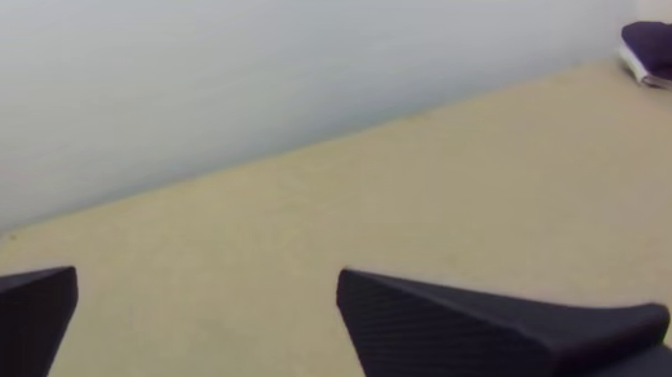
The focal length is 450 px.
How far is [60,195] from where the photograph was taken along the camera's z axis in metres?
0.510

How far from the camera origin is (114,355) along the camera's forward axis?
9.55 inches

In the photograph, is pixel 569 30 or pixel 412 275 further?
pixel 569 30

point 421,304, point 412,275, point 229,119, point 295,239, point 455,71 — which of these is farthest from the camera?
point 455,71

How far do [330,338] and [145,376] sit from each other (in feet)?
0.364

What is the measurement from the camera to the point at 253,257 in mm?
336

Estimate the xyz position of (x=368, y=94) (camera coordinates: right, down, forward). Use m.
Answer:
(0.053, -0.138, 0.660)

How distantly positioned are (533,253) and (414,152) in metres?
0.208

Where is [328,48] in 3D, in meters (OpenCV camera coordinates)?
(-0.004, -0.194, 0.607)

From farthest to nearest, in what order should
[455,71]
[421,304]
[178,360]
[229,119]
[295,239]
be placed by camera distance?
[455,71], [229,119], [295,239], [178,360], [421,304]

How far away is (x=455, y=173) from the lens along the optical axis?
0.425 meters

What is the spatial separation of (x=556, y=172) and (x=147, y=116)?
483 mm

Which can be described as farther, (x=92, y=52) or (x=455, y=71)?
(x=455, y=71)

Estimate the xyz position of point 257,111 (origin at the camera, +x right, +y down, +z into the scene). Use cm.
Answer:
(-10.5, -10.4, 59.4)

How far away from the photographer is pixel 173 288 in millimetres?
306

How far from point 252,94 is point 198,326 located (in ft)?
1.252

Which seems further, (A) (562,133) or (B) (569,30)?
(B) (569,30)

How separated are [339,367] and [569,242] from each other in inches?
7.76

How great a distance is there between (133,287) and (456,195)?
280 millimetres

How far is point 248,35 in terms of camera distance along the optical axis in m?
0.552

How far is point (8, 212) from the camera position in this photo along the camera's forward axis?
0.483m

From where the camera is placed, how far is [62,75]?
1.520 ft

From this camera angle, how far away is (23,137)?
0.464m
